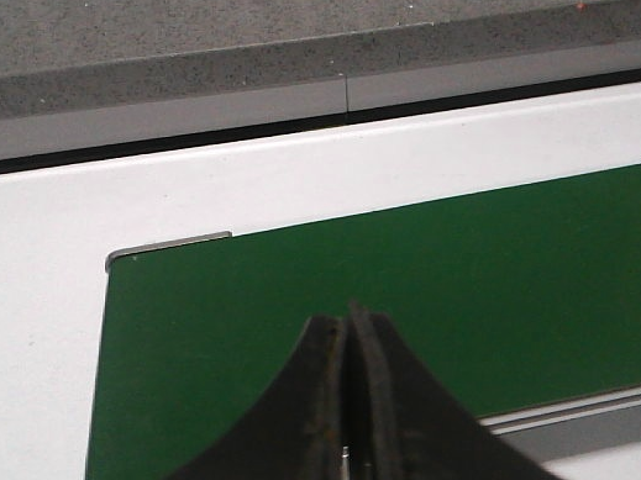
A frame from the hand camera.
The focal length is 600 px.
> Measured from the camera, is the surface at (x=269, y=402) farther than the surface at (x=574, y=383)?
Nope.
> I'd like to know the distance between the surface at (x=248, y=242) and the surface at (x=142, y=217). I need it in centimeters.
~15.9 cm.
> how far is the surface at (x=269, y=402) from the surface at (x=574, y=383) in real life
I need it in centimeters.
~26.0 cm.
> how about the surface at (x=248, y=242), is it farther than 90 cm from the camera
Nope.
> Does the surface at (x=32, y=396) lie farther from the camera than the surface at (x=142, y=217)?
Nope.
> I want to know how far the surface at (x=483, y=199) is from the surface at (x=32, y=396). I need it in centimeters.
~31.7 cm.
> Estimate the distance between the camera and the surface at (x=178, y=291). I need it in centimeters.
~36.4 cm.
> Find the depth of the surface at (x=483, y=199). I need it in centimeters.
~39.0 cm.
